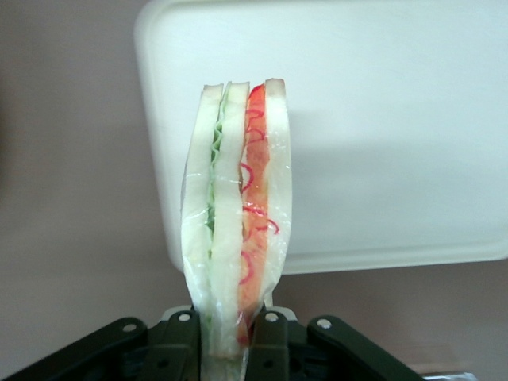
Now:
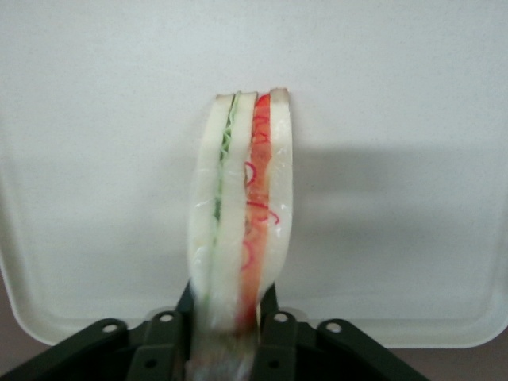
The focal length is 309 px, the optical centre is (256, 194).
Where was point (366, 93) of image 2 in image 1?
[441, 83]
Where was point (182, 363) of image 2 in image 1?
on the gripper
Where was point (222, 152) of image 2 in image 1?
moved
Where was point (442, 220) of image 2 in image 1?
[488, 169]
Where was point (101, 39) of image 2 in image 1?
[262, 51]
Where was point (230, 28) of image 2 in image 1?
[353, 41]
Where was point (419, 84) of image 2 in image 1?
[477, 75]
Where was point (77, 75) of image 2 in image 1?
[242, 76]
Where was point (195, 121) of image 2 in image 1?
[323, 106]
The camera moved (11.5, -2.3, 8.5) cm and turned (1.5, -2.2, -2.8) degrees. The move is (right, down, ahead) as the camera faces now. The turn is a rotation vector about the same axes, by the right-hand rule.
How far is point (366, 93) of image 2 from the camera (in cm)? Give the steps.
In image 1: (441, 83)
Lens distortion: small
Corrected for the turn = (441, 83) rotated by (-1.5, 2.2, 2.8) degrees = (461, 99)
Parallax in x = 461 - 366 = 95 px
Pixels from centre = 461 - 256 = 205 px
Depth = (focal length · move right - pixels from centre · move ahead) / parallax = (309 · 11.5 - 205 · 8.5) / 95 = (3553.5 - 1742.5) / 95 = 1811 / 95 = 19.1 cm
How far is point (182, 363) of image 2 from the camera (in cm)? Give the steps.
In image 1: it moves with the camera, so can't triangulate
Depth by eye ≈ 11.8 cm
